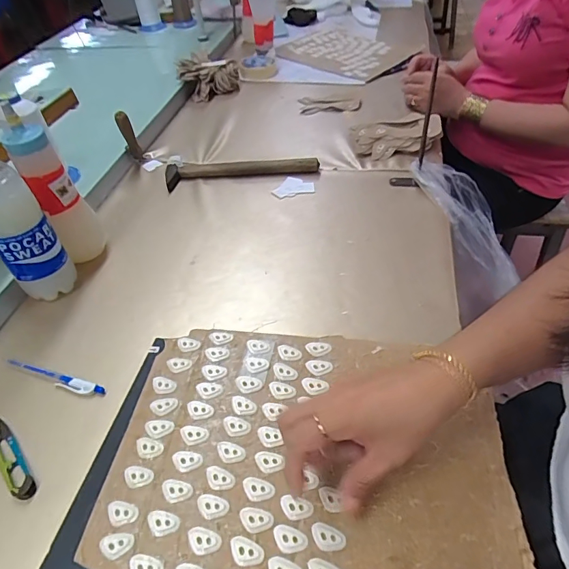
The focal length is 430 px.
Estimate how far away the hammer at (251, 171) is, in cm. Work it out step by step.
Edges: (165, 178), (316, 158)
Actual size across the view ≈ 25.6 cm
Size in pixels = √((316 - 165)² + (178 - 158)²) = 152 px
Depth = focal length · actual size / size in pixels = 430 · 25.6 / 152 = 72.4 cm
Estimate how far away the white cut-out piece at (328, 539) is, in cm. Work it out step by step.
Edges: (312, 537), (345, 537)
Actual size across the view ≈ 2.4 cm
Size in pixels = 345 - 312 = 33 px
Depth = focal length · actual size / size in pixels = 430 · 2.4 / 33 = 31.3 cm
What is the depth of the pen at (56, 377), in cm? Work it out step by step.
Edges: (9, 363), (106, 391)
Actual size across the view ≈ 10.8 cm
Size in pixels = √((106 - 9)² + (391 - 363)²) = 101 px
Depth = focal length · actual size / size in pixels = 430 · 10.8 / 101 = 46.0 cm
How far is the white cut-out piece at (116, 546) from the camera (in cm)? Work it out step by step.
Edges: (99, 543), (134, 543)
Actual size across the view ≈ 2.6 cm
Size in pixels = 134 - 99 = 35 px
Depth = focal length · actual size / size in pixels = 430 · 2.6 / 35 = 31.9 cm
